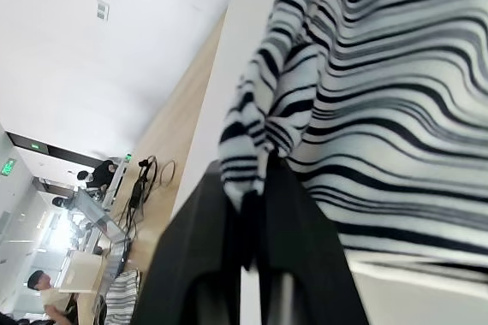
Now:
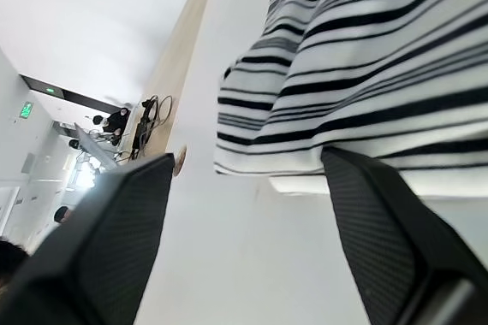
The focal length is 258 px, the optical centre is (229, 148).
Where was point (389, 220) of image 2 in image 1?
on the gripper
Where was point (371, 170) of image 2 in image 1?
on the gripper
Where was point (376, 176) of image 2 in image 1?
on the gripper
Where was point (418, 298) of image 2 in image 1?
on the gripper
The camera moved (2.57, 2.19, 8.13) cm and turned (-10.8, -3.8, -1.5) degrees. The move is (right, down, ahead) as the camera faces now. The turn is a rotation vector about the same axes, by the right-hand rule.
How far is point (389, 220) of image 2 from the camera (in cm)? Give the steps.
Same point in image 1: it moves with the camera, so can't triangulate
Estimated depth ≈ 5.8 cm
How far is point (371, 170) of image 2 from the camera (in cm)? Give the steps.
Same point in image 1: it moves with the camera, so can't triangulate
Estimated depth ≈ 6.8 cm
